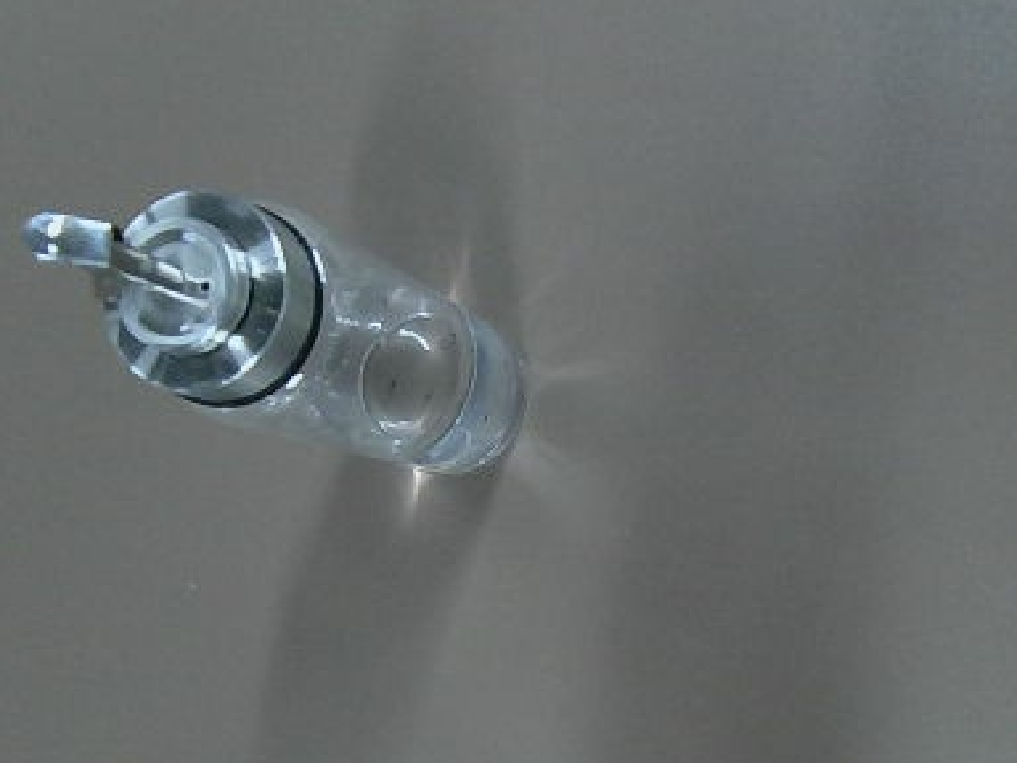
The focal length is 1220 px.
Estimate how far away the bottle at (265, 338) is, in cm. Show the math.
Physical span ≈ 5.6 cm
Endpoints: (225, 420), (321, 228)
Span in pixels = √((321 - 225)² + (420 - 228)²) = 215 px
Depth = focal length × physical span / span in pixels = 1220 × 5.6 / 215 = 31.8 cm
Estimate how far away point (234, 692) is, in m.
0.475
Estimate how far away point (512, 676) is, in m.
0.453
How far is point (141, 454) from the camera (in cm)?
48.5
